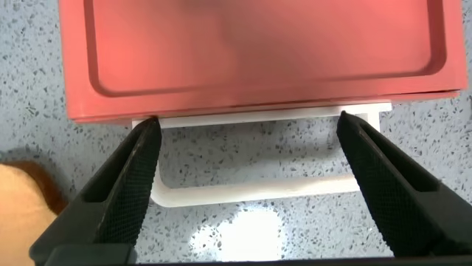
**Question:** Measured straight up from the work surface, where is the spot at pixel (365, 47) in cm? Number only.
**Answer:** 7.6

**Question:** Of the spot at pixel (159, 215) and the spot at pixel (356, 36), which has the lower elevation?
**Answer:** spot at pixel (159, 215)

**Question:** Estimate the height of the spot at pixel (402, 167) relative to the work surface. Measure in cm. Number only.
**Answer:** 10.9

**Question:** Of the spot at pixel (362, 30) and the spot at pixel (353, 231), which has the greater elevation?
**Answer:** spot at pixel (362, 30)

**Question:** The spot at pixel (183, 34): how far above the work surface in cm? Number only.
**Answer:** 7.4

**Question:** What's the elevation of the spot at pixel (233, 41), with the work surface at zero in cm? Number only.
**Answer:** 7.4

